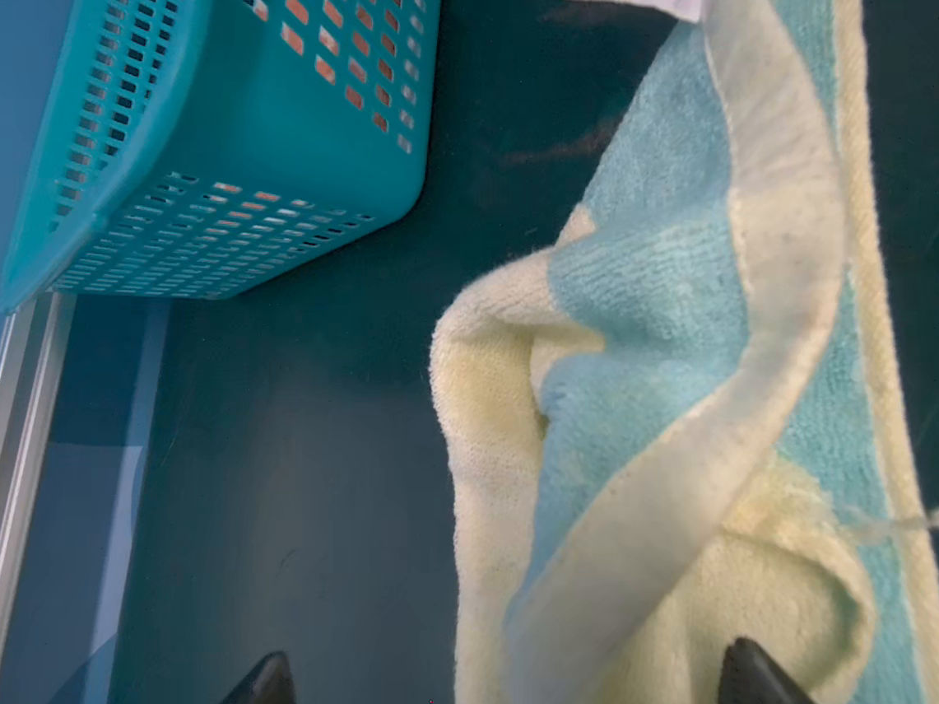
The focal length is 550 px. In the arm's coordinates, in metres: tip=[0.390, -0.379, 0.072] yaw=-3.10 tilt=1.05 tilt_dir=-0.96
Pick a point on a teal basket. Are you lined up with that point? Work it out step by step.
Teal basket: pixel (230, 146)
Spot straight below the gripper: (630, 627)
Offset right in the image ~ -0.074 m
Offset up in the image ~ 0.117 m
Image right, in the arm's axes = (cos(yaw), sin(yaw)) = (cos(-3.10), sin(-3.10)) = (-0.999, -0.042)
Image up, in the arm's axes = (-sin(yaw), cos(yaw)) = (0.042, -0.999)
Move = offset right * image right + offset up * image up = -0.074 * (-0.999, -0.042) + 0.117 * (0.042, -0.999) = (0.079, -0.114) m
Goal = tip + move = (0.390, -0.379) + (0.079, -0.114) = (0.469, -0.493) m
Distance to move = sqrt(0.079**2 + (-0.114)**2) = 0.139 m
Lined up (within 0.02 m)? 0.139 >= 0.02, so no
